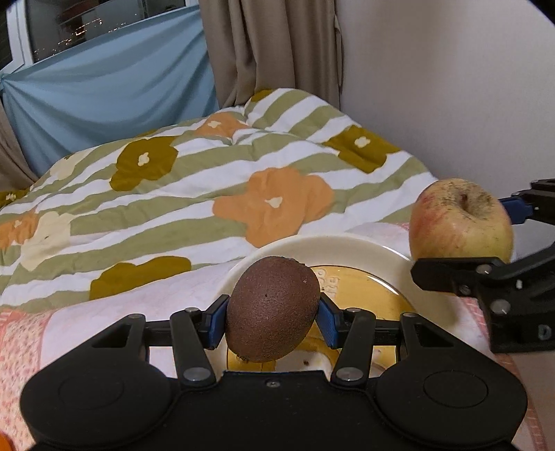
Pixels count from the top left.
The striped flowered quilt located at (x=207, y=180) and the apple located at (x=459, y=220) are 63.0 cm apart.
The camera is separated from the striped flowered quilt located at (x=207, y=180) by 65.7 cm.
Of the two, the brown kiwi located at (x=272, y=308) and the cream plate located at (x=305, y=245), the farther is the cream plate.
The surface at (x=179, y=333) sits 8.5 cm from the camera.
